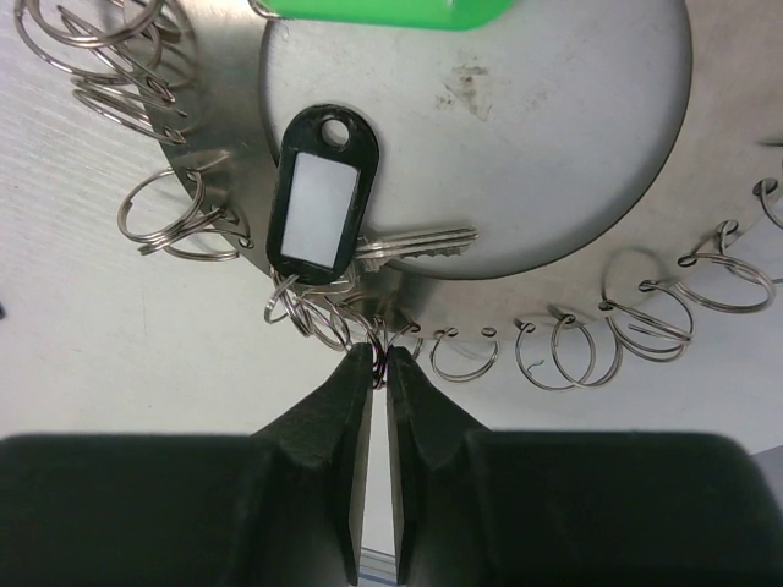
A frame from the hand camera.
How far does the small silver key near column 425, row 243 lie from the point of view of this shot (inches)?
5.0 inches

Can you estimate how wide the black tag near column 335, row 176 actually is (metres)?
0.022 metres

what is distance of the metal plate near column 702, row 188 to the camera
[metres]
0.103 metres

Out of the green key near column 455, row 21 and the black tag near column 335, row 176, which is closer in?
The green key

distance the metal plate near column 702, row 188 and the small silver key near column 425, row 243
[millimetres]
64 millimetres

